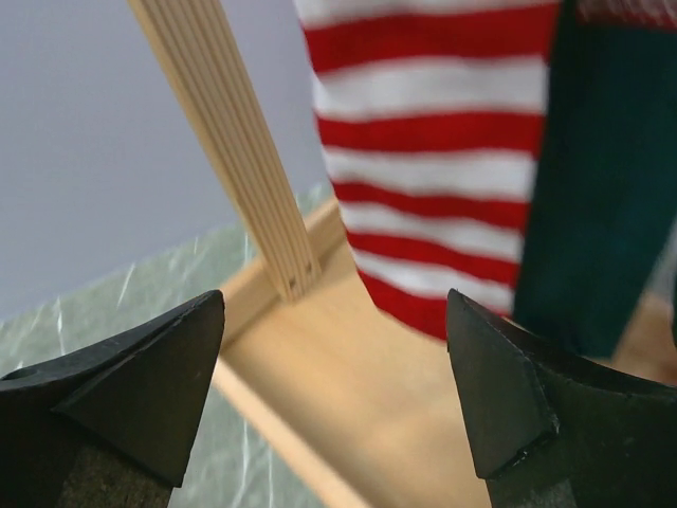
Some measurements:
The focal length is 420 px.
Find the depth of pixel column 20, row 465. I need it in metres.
0.061 metres from the camera.
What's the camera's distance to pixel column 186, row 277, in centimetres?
Close to 46.5 centimetres.
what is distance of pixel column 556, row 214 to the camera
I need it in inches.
Roughly 7.4 inches from the viewpoint.
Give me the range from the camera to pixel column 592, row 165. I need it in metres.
The depth is 0.169 metres.
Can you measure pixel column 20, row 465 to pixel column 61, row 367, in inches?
Approximately 0.9 inches.
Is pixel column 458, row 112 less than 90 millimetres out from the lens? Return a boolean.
False
